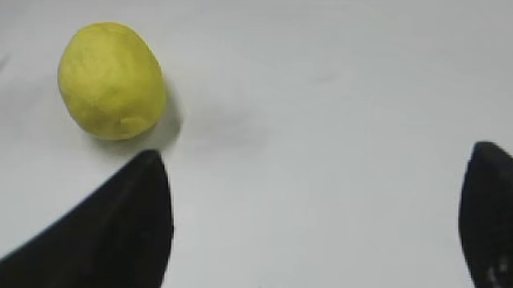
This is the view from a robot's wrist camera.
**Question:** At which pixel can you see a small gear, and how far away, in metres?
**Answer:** can't see any small gear

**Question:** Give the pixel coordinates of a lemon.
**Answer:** (110,81)

